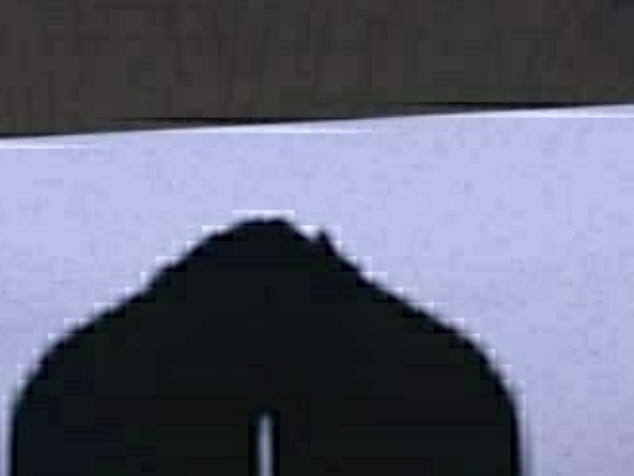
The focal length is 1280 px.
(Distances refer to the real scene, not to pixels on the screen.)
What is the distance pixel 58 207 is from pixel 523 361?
29.1 cm

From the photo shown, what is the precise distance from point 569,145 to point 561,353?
164 millimetres

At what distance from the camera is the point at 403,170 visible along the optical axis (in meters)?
0.815

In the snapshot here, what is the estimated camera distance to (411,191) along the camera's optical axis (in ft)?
2.635

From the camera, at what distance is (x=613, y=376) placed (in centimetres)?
72.6

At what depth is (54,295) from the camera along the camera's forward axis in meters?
0.735

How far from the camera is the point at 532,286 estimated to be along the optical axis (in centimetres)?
76.2

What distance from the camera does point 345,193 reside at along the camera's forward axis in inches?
31.45

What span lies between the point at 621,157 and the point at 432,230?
0.470 ft

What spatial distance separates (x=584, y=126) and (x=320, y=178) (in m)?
0.182

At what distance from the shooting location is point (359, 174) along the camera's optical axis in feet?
2.657

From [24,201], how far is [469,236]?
0.893ft

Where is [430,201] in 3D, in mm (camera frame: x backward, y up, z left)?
(-800, 23, -71)

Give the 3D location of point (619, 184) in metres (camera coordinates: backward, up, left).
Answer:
(-0.819, 0.034, -0.192)

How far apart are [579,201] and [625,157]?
2.09 inches

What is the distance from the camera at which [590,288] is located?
30.09 inches

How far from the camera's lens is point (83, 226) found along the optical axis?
76.8cm

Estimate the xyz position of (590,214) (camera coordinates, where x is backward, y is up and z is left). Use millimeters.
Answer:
(-801, 15, -170)
